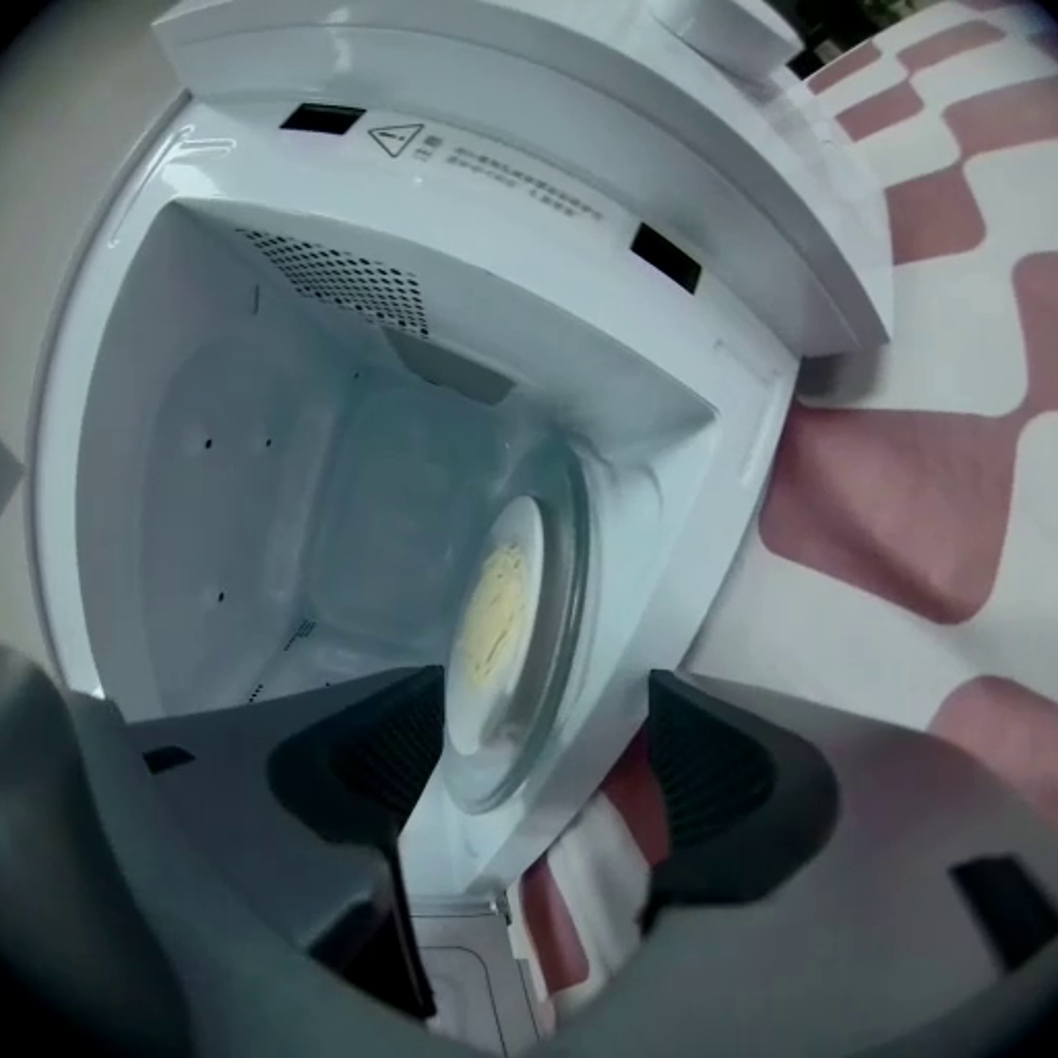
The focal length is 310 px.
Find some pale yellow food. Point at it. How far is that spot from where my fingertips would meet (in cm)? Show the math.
Where the fingertips would meet: at (525, 668), depth ~ 10.7 cm
Pale yellow food: at (492, 623), depth ~ 16.2 cm
Forward = object depth - fingertip depth = 16.2 - 10.7 = 5.5 cm
Right of the fingertips ~ -2.1 cm
Down from the fingertips ~ 0.1 cm
Straight-line distance = sqrt(forward**2 + right**2 + down**2) = sqrt(5.5**2 + (-2.1)**2 + 0.1**2) = 5.9 cm
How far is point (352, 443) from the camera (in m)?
0.273
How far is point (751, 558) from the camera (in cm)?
11.0
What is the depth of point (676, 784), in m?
0.067
